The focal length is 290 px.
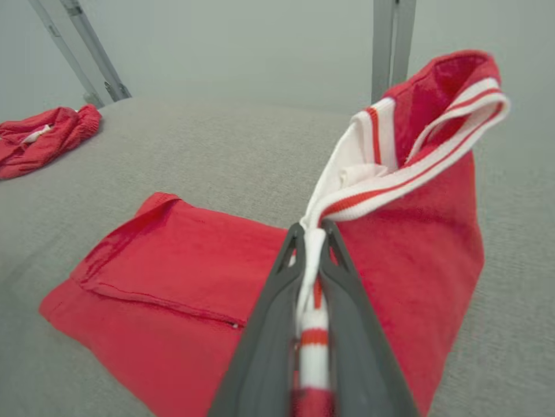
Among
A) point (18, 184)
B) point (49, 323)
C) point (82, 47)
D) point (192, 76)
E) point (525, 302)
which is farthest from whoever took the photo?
point (82, 47)

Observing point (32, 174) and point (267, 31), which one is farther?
point (267, 31)

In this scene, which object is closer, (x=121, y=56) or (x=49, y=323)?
(x=49, y=323)

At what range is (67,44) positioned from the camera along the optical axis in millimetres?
980

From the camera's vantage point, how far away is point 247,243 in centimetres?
24.6

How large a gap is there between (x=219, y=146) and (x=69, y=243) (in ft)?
0.648

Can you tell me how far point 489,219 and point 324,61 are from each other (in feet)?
1.811

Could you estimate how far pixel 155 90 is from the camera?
1061 millimetres

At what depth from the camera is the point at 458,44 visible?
487 mm

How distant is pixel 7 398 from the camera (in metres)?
0.225

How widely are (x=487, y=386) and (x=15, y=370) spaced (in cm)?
34.4

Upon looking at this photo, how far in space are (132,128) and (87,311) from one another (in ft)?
1.079

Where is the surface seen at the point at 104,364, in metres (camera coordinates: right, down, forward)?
(-0.123, 0.112, 0.213)

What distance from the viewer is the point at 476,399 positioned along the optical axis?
14.9 centimetres

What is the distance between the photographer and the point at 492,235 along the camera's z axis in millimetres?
215

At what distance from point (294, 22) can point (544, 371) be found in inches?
27.89

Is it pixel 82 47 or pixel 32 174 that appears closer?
pixel 32 174

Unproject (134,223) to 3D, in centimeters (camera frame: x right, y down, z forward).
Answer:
(-13.4, 1.5, 28.2)

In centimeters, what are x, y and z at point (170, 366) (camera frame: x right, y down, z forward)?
(-7.0, 10.4, 19.4)

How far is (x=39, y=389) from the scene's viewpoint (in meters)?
0.221

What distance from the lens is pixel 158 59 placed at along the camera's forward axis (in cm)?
93.9

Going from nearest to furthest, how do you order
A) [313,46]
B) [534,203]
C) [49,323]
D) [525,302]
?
[525,302], [534,203], [49,323], [313,46]

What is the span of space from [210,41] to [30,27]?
573 millimetres
